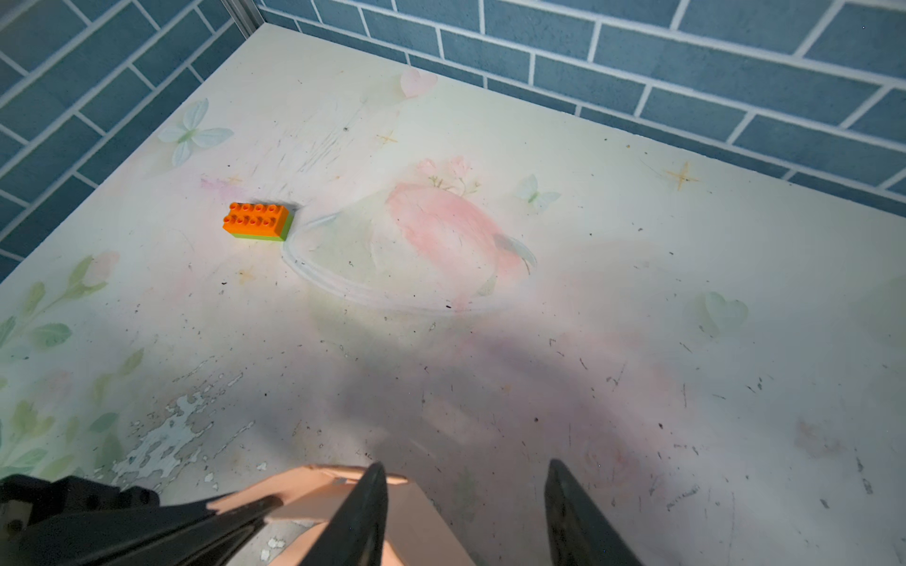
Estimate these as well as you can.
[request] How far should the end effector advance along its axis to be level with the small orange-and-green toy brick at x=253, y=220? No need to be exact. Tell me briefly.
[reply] Estimated 11 inches.
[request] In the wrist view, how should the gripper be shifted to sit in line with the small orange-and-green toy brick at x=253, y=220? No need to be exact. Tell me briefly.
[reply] 9 inches to the left and 0 inches up, roughly.
